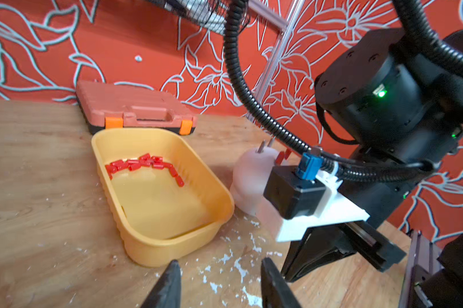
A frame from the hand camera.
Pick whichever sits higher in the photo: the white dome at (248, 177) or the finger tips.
The white dome at (248, 177) is higher in the photo.
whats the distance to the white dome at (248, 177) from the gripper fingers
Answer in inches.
Estimated at 10.7 in.
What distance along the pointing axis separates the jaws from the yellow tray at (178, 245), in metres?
Roughly 0.098 m ahead of the tips.
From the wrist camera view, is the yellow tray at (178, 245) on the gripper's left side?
yes
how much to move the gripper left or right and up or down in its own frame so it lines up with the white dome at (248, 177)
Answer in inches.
The sideways and vertical offset from the gripper's axis to the white dome at (248, 177) is 2.2 in to the right and 4.1 in down.
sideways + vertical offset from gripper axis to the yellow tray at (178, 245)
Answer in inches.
It's 1.9 in to the left and 3.9 in down in the gripper's frame.
